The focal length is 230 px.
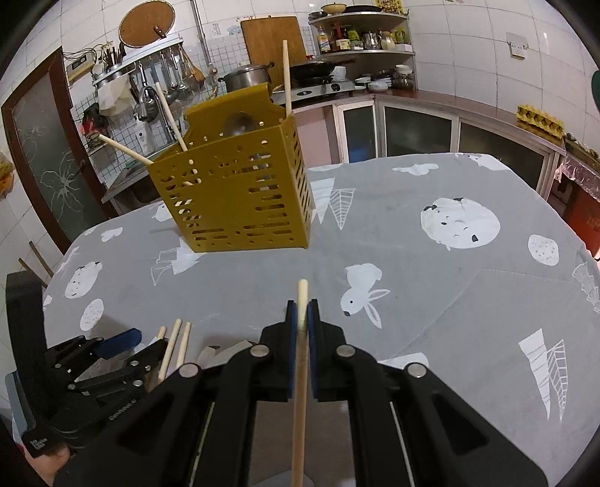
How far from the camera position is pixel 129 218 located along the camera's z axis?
401 mm

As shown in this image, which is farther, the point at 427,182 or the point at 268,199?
the point at 427,182

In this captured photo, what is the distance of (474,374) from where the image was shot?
0.11 metres

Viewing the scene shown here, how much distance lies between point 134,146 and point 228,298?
4.803 feet

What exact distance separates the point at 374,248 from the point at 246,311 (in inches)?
5.32

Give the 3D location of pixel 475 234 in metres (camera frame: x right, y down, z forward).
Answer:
(0.195, -0.012, 0.203)

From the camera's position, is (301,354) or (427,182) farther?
(427,182)

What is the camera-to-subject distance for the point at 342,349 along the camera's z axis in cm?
7.5

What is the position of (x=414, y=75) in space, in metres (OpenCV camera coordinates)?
(0.857, -1.277, 1.221)

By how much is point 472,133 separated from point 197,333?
1.22 metres

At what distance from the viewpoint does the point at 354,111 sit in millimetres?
1129

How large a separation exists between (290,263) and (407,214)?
146 mm

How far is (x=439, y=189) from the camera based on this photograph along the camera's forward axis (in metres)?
0.27

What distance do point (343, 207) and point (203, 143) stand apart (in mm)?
193

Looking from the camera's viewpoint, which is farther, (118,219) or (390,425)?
(118,219)

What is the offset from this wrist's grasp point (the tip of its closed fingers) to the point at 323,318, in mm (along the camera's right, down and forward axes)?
(17, 22, 48)

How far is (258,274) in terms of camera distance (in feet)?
0.75

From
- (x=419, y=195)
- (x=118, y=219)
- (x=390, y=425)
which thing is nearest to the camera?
(x=390, y=425)

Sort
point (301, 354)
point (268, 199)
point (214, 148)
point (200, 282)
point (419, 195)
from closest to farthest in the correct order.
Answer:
point (301, 354)
point (214, 148)
point (268, 199)
point (200, 282)
point (419, 195)

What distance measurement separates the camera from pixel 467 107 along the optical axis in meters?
0.74

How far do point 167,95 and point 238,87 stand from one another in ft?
1.47

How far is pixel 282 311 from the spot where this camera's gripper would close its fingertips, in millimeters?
65

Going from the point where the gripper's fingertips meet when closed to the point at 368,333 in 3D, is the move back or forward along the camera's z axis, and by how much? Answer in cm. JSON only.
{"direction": "forward", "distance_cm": 3.0}

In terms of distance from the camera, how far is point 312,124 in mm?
1106

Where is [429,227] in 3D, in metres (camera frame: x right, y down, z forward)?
(0.141, -0.021, 0.226)

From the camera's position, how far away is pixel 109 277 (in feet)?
0.88

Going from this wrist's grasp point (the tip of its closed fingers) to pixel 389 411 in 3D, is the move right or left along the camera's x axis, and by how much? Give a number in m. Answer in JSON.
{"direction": "right", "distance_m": 0.022}
